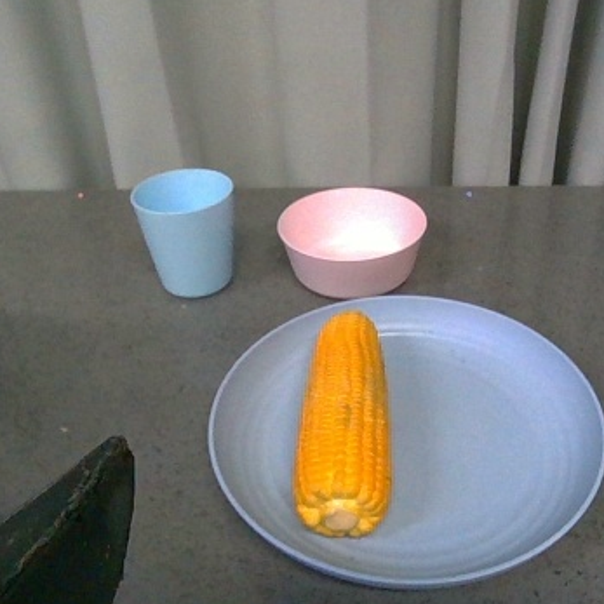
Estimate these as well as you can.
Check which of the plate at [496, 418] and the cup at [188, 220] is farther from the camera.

The cup.

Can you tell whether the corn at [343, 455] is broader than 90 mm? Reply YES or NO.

NO.

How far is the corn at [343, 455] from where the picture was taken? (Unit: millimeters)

Approximately 345 mm.

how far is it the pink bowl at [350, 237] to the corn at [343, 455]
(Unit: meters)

Approximately 0.285 m.

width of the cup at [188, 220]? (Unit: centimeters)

Approximately 6.4 cm.

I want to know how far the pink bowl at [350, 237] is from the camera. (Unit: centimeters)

Approximately 59.8 cm.

